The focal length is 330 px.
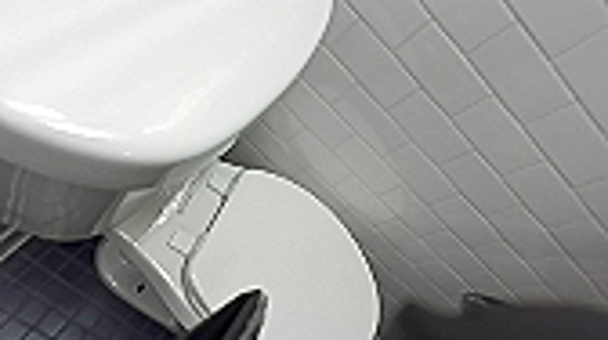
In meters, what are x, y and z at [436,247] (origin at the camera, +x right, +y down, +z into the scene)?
(0.313, 0.158, 0.743)

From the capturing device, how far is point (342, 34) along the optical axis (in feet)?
1.734

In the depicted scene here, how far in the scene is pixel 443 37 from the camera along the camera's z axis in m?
0.477

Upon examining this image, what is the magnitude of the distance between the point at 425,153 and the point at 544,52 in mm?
231

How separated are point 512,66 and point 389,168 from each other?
26.9 centimetres

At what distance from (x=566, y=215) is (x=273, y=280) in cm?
54.0

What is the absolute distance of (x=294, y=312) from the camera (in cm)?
60.6

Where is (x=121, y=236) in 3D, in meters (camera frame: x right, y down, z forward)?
(-0.285, 0.093, 0.516)

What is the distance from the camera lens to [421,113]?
0.560 meters

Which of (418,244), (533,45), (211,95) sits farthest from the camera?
(418,244)

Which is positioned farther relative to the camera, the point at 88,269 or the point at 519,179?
the point at 88,269

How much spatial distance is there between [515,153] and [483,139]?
0.190 ft

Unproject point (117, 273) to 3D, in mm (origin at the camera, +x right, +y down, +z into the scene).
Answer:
(-483, 251, 858)

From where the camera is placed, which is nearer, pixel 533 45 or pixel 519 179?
pixel 533 45

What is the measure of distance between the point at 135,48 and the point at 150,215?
386 mm

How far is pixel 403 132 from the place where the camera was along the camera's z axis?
595 millimetres

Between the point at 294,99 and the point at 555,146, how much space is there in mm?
447

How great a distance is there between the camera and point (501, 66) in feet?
1.545

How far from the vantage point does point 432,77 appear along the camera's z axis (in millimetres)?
517

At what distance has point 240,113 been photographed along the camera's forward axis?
25.4 cm

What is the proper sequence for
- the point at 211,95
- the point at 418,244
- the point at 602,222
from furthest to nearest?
the point at 418,244
the point at 602,222
the point at 211,95

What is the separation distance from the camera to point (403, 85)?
54.1cm

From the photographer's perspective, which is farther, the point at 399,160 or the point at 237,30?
the point at 399,160
